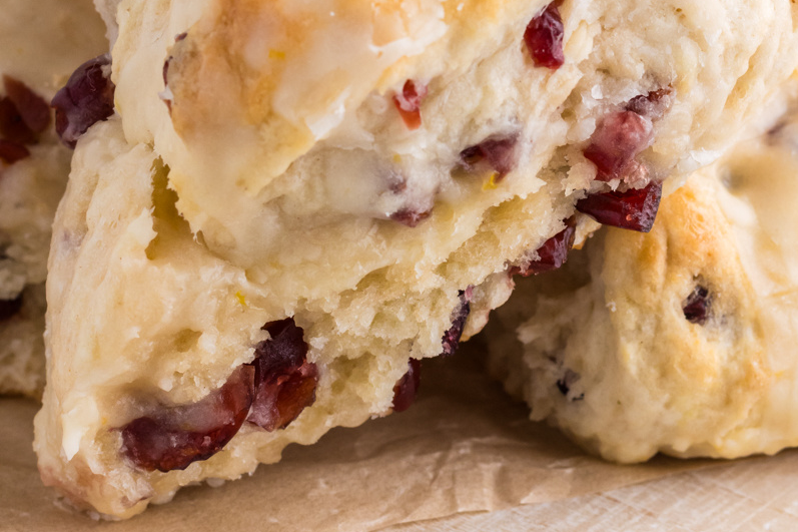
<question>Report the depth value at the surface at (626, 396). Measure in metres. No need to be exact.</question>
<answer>0.29 metres.</answer>
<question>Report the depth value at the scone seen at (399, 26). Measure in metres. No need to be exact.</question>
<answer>0.25 metres.</answer>
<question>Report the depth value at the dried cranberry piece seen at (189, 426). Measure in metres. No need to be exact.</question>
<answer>0.27 metres.</answer>
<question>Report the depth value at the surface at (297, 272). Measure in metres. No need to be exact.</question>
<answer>0.27 metres.</answer>
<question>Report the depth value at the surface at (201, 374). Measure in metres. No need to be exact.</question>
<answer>0.27 metres.</answer>
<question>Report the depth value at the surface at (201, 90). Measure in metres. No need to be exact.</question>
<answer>0.26 metres.</answer>
